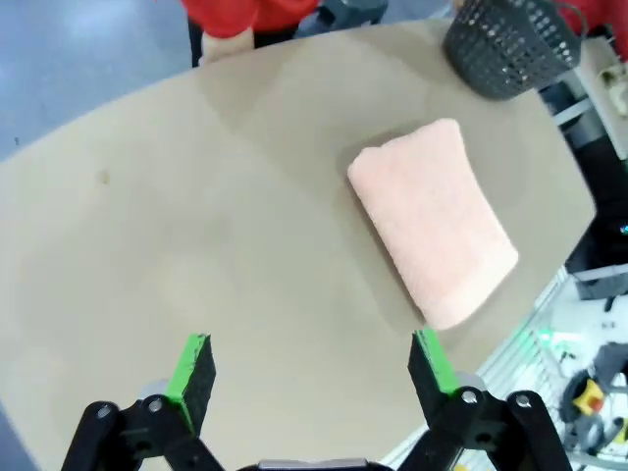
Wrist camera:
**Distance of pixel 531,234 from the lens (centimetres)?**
59.7

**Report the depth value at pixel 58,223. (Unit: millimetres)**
348

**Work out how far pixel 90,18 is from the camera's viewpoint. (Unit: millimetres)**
1277

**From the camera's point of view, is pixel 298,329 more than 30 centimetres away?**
Yes

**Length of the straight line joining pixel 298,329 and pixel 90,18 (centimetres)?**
185.1

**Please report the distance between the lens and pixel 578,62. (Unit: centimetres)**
48.1

